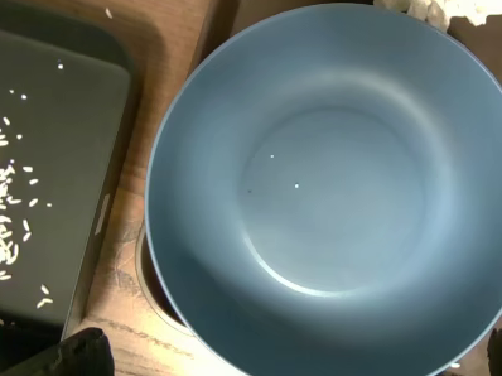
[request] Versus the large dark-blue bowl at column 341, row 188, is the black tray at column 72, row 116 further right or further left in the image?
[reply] left
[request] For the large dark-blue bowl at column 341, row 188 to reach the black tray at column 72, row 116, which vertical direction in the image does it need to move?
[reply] up
